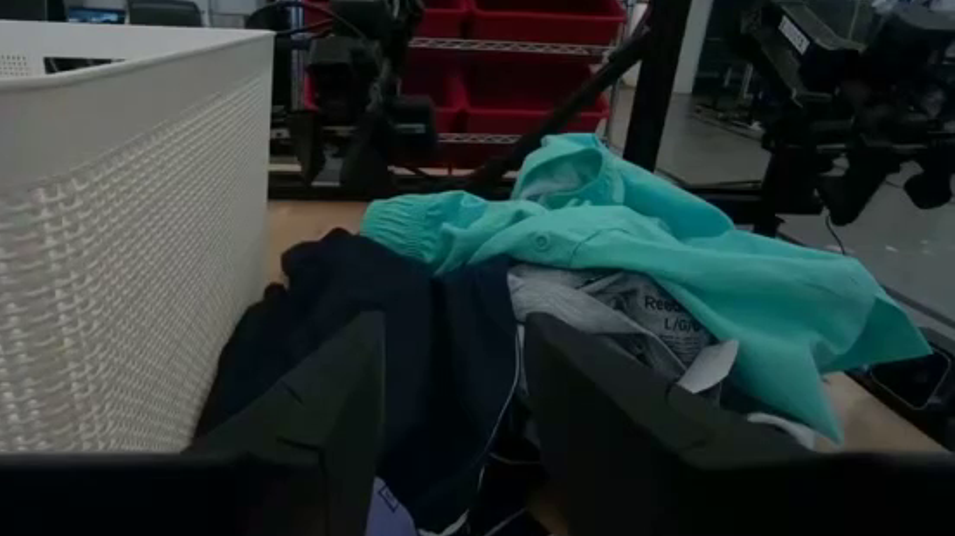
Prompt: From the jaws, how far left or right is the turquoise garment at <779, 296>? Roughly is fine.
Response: I'd say 7 in right.

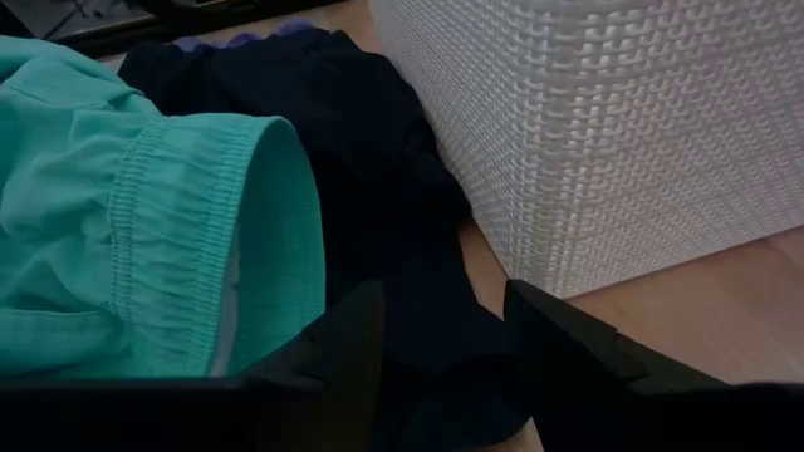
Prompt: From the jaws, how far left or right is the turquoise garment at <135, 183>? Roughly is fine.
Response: I'd say 5 in left.

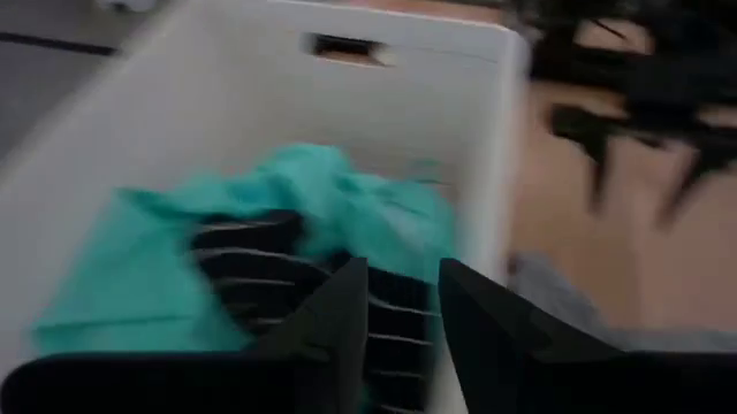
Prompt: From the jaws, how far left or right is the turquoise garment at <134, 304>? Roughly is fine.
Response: I'd say 7 in left.

